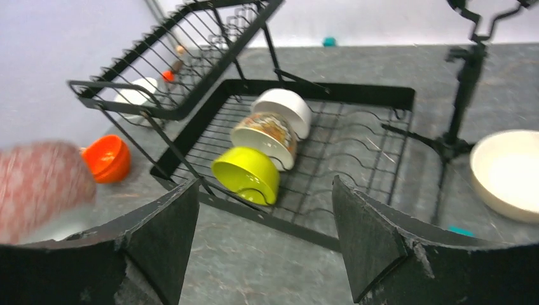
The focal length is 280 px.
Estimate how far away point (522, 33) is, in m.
0.528
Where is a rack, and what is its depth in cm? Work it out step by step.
Position in the image: (351, 149)
Endpoints: (144, 39), (381, 201)
Apparent size = √((381 - 144)² + (201 - 39)²) = 287 px
True size ≈ 44.8 cm
Depth = focal length × true size / apparent size = 280 × 44.8 / 287 = 43.7 cm
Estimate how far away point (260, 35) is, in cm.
81.8
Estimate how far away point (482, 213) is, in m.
0.358
